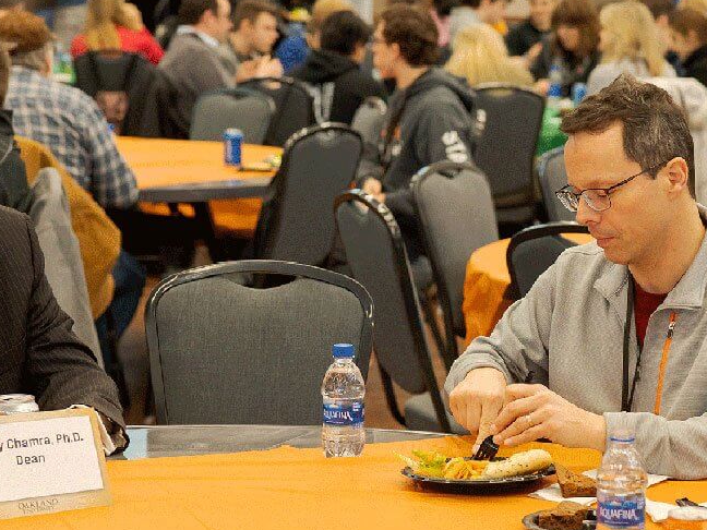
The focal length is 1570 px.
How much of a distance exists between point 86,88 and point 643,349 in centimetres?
600

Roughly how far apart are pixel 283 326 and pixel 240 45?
6975 millimetres

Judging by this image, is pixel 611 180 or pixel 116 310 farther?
pixel 116 310

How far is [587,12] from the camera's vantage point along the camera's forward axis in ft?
31.7

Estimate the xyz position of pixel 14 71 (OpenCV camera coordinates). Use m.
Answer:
(-1.19, -0.68, 5.50)

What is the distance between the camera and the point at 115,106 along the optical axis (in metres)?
8.24

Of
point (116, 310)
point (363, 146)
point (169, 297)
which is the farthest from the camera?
point (363, 146)

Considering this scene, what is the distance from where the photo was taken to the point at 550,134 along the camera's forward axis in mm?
7986

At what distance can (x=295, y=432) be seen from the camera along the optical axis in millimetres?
2722

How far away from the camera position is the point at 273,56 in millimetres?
10769

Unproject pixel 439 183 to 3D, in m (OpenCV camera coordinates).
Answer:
(0.25, -0.23, 4.54)

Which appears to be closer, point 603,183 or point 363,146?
point 603,183

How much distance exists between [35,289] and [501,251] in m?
1.98

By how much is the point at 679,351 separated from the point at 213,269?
103 cm

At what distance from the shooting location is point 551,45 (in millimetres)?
10694

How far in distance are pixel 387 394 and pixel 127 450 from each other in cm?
226

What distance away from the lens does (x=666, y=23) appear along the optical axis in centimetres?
990

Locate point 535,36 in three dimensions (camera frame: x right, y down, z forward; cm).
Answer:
(143, -180, 1245)

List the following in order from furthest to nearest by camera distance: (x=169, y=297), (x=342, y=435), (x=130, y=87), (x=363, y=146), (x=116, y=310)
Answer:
(x=130, y=87), (x=363, y=146), (x=116, y=310), (x=169, y=297), (x=342, y=435)

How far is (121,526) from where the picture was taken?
2150mm

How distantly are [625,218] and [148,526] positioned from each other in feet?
3.11

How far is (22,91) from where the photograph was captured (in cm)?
538

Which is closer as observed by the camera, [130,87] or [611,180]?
[611,180]
